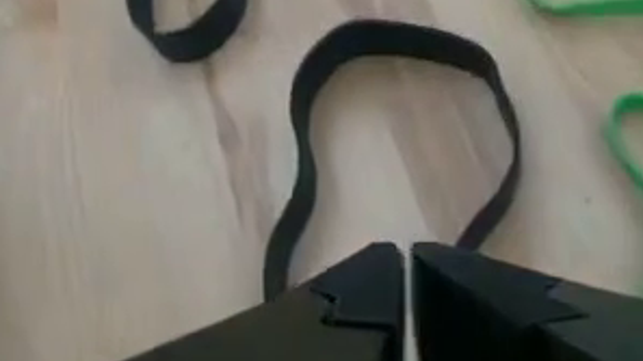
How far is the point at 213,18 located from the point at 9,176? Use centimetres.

8 cm

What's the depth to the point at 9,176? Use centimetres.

22 cm

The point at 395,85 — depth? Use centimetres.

19 cm

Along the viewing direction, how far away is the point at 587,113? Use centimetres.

17 cm

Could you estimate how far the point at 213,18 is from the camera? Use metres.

0.21 m

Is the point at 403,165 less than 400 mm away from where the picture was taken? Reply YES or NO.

YES

